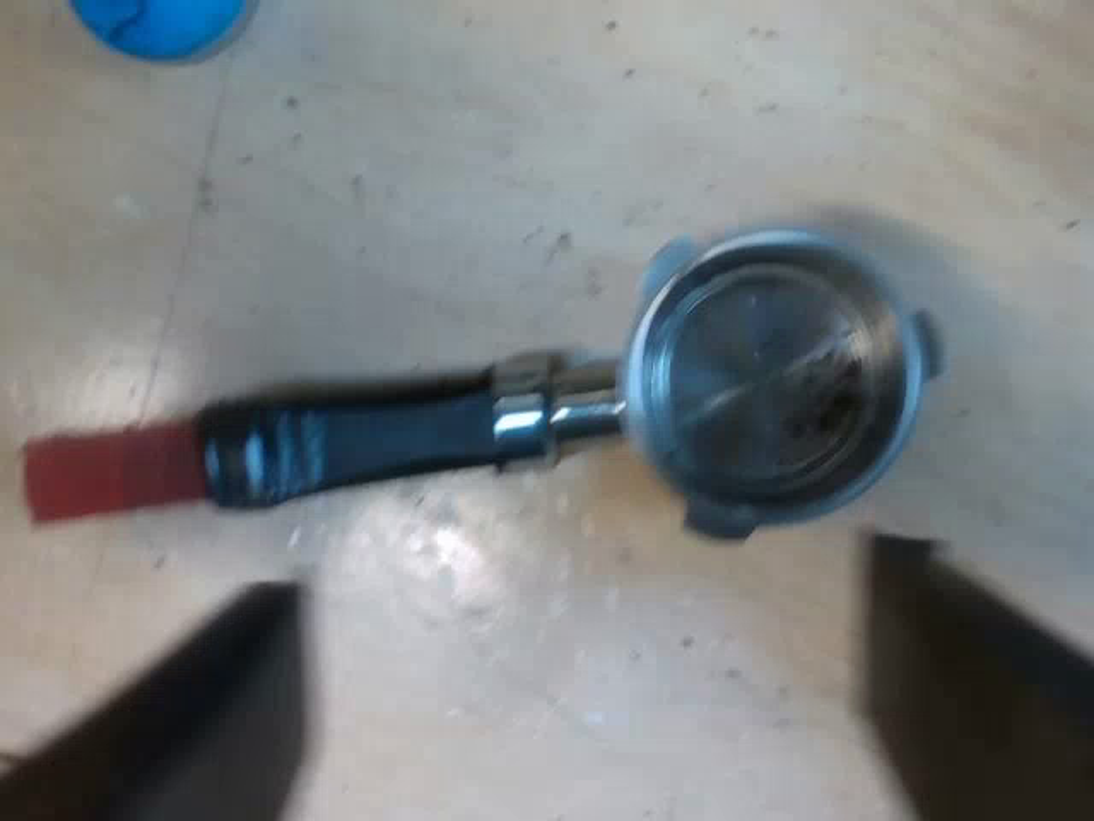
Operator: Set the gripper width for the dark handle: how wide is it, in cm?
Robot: 2.1 centimeters.
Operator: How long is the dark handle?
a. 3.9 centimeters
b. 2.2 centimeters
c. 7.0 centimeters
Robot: c.
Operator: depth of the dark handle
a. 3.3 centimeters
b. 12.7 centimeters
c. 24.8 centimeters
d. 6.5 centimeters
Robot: c.
